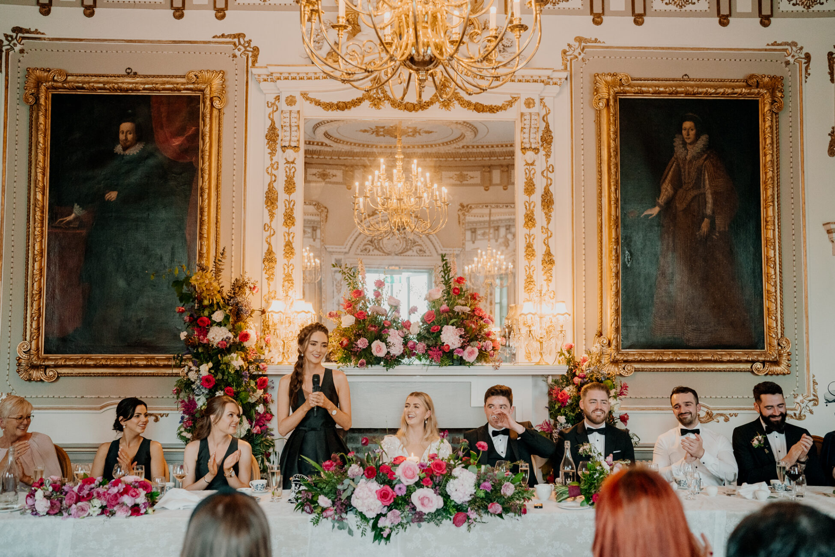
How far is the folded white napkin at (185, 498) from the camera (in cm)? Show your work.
Opposite edges: (154, 507), (216, 490)
Physical size: about 34.5 cm
Size in the image = sqrt((216 - 154)^2 + (507 - 490)^2) = 64 px
Focal length: about 710 px
Distance from the camera = focal length * physical size / size in the image = 710 * 34.5 / 64 = 382.7 cm
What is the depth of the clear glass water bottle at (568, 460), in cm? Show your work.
Opposite edges: (567, 440), (567, 484)
Physical size: about 25.6 cm
Size in the image = 484 - 440 = 44 px
Distance from the camera = focal length * physical size / size in the image = 710 * 25.6 / 44 = 413.1 cm
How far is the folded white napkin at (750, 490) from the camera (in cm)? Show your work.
Opposite edges: (737, 491), (768, 489)
Physical size: about 18.0 cm
Size in the image = sqrt((768 - 737)^2 + (491 - 489)^2) = 31 px
Distance from the camera = focal length * physical size / size in the image = 710 * 18.0 / 31 = 412.3 cm
